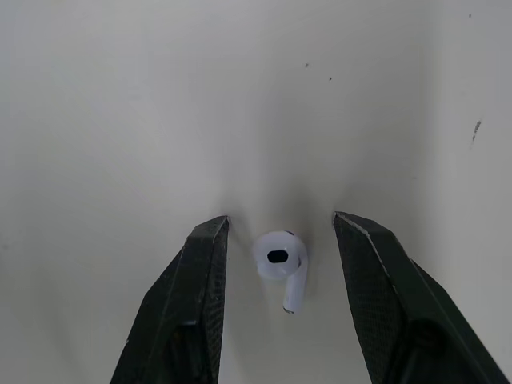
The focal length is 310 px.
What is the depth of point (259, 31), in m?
0.09
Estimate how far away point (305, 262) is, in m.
0.10
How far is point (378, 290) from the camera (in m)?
0.07
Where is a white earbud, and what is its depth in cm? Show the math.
Location: (280, 252)
Opposite edges: (272, 278), (307, 254)
Span in pixels = √((307 − 272)² + (278 − 254)²) = 42 px
Physical span ≈ 1.4 cm
Depth = focal length × physical span / span in pixels = 310 × 1.4 / 42 = 10.3 cm
